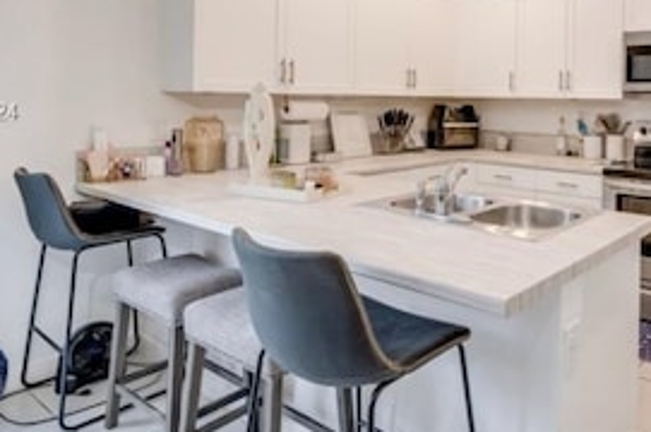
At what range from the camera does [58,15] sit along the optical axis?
2945 millimetres

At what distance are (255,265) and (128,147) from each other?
2.06 meters

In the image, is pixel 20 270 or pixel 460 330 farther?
pixel 20 270

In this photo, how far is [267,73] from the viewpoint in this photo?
129 inches

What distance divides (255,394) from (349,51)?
2367 mm

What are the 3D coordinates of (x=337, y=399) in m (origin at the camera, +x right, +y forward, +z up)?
(0.08, 2.03, -0.58)

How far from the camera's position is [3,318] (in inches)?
121

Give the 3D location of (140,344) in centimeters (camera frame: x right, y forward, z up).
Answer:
(-86, 341, -60)

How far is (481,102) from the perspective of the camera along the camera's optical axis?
4599 millimetres

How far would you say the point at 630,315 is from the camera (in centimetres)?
184

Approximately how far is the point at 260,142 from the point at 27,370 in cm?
148

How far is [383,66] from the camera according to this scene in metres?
3.80

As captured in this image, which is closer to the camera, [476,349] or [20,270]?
[476,349]

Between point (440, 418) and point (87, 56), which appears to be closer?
point (440, 418)

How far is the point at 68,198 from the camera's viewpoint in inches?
123

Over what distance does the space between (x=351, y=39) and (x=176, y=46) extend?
106 centimetres

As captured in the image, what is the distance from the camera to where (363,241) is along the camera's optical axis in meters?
1.76

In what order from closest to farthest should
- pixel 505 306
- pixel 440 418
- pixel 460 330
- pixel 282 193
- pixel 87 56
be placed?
pixel 505 306, pixel 460 330, pixel 440 418, pixel 282 193, pixel 87 56

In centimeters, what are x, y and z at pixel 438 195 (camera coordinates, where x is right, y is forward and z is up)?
(47, 223, 9)

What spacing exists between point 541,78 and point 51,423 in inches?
129

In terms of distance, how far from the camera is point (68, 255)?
3.21 meters

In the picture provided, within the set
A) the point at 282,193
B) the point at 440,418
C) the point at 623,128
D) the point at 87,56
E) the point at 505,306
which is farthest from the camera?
the point at 623,128

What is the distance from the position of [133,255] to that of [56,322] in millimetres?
416
